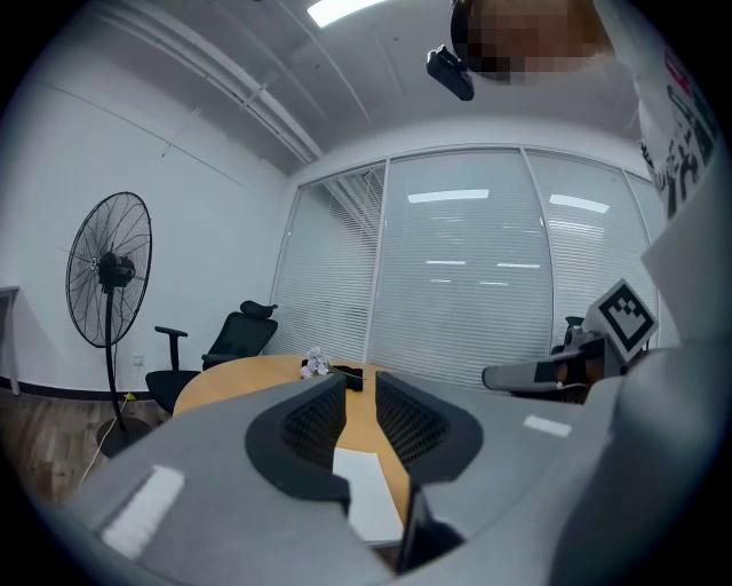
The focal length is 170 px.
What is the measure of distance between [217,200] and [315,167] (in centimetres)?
114.6

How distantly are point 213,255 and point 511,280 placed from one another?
224.2 centimetres

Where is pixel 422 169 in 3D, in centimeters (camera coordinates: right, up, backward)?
(50.1, 94.3, -117.7)

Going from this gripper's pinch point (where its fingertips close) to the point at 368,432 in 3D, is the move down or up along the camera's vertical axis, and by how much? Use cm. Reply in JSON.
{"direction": "down", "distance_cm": 34.3}

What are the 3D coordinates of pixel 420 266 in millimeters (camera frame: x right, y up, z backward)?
(386, 138, -1063)

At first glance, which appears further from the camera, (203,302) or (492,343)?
(203,302)

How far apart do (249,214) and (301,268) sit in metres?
0.849

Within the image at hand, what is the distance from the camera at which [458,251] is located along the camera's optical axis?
0.969 m

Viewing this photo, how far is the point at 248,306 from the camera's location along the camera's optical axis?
52.50 inches

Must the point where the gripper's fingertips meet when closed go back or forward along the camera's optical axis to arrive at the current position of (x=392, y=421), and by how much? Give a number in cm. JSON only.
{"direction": "back", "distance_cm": 2.5}

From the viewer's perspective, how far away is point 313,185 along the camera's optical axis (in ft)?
5.769

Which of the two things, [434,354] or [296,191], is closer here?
[434,354]

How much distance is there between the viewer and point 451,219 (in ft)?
3.340

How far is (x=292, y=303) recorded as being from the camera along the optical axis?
149.3cm

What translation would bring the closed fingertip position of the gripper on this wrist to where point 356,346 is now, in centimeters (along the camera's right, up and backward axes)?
(-3.4, -34.8, -102.5)

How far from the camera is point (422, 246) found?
3.536ft

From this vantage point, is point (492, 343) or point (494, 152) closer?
point (492, 343)

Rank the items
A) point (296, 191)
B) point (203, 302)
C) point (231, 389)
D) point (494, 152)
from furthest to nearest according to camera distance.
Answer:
point (296, 191), point (203, 302), point (494, 152), point (231, 389)

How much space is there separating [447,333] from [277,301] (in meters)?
1.492

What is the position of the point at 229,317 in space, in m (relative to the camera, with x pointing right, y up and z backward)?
(-1.139, -0.264, -1.277)

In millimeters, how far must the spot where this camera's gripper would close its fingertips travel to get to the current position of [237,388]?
612

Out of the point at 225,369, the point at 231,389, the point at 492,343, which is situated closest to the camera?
the point at 231,389

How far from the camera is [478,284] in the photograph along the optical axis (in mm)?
882

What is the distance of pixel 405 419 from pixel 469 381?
40.57 inches

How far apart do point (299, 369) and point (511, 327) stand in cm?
115.0

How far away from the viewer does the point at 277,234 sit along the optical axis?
70.69 inches

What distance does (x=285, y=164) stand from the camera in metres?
1.882
